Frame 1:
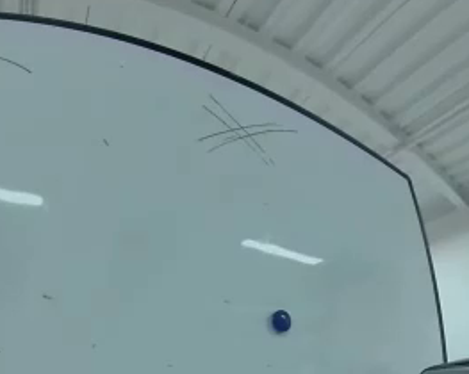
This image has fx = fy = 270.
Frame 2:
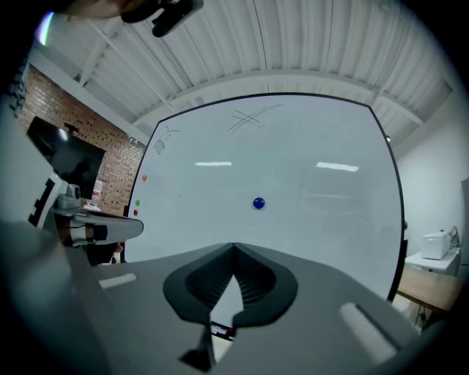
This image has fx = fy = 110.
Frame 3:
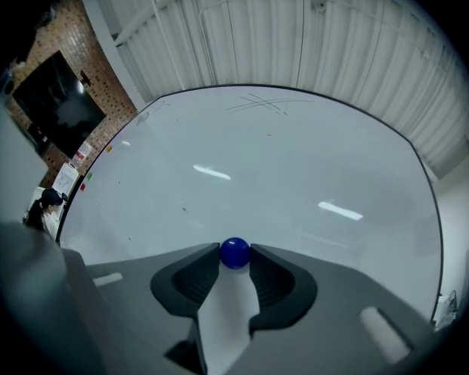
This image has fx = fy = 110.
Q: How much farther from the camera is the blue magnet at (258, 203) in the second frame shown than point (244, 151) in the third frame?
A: 11.7 cm
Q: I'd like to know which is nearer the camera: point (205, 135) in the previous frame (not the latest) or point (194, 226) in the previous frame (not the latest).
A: point (194, 226) in the previous frame (not the latest)
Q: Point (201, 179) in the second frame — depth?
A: 36.2 cm
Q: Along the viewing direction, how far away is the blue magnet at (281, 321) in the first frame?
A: 30.8 cm
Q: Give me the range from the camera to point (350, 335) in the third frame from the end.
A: 35.9 cm
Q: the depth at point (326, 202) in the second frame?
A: 23.6 cm
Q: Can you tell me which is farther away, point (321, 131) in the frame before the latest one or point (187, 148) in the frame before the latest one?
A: point (187, 148) in the frame before the latest one
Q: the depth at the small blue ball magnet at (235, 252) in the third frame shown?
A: 9.9 cm
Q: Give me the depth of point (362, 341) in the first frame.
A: 36.6 cm
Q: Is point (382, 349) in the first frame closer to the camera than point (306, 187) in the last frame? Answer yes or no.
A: no
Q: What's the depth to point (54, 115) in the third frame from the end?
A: 34.1 cm
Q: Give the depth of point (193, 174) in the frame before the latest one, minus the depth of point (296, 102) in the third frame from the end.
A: -191.1 cm
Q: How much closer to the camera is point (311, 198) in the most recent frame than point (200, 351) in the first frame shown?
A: 13.1 cm
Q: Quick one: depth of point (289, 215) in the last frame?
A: 11.5 cm
